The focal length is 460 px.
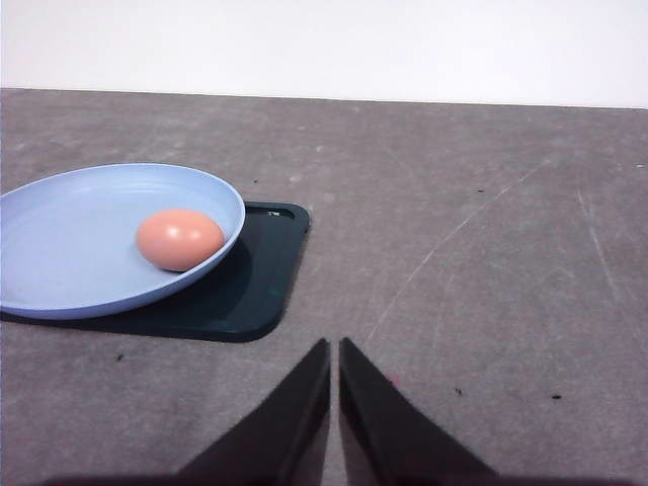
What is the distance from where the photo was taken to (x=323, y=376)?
9.9 centimetres

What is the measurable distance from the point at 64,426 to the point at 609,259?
0.383 metres

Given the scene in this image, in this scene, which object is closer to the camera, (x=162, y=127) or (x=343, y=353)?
(x=343, y=353)

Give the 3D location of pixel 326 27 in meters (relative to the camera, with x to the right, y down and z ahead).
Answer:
(-0.009, -0.301, 0.647)

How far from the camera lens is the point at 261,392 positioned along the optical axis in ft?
0.826

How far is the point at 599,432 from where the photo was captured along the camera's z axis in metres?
0.234

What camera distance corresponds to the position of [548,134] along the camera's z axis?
58.8 centimetres

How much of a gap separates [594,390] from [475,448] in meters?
0.084

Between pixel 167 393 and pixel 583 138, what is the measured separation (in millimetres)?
563

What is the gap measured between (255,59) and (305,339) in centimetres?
52.3

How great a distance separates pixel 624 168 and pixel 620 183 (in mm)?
45

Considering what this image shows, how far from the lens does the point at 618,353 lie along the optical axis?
10.95 inches

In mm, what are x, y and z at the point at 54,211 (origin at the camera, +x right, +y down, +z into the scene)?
(-229, -25, 378)

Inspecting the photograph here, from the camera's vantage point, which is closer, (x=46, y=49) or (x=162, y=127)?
(x=162, y=127)

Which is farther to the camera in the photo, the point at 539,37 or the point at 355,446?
the point at 539,37

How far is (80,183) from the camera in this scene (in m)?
0.400

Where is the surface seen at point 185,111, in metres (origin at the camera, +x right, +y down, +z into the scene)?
(-0.205, -0.182, 0.642)

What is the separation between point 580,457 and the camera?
0.730ft

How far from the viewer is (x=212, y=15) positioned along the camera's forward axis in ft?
2.135

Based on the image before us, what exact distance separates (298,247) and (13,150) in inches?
15.40

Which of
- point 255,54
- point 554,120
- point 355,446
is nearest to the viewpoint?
point 355,446

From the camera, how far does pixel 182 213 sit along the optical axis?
0.318m

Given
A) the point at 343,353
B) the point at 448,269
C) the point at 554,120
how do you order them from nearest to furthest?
the point at 343,353
the point at 448,269
the point at 554,120
